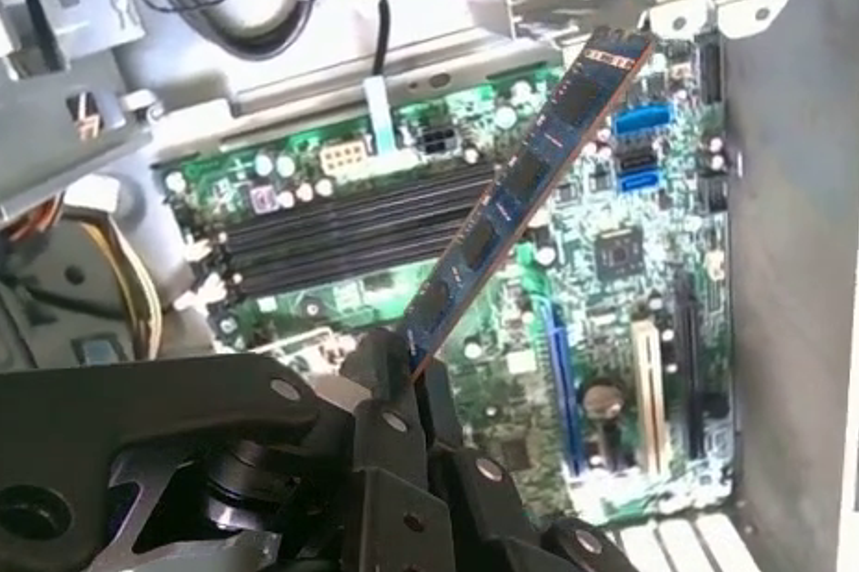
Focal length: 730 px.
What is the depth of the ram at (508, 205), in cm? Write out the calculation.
True size ~ 7.0 cm
Edges: (411, 344), (628, 35)
Size in the image = sqrt((628 - 411)**2 + (344 - 35)**2) = 378 px
Depth = focal length * true size / size in the image = 730 * 7.0 / 378 = 13.5 cm
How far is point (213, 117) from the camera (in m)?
0.324
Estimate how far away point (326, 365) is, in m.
0.367
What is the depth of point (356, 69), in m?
0.320
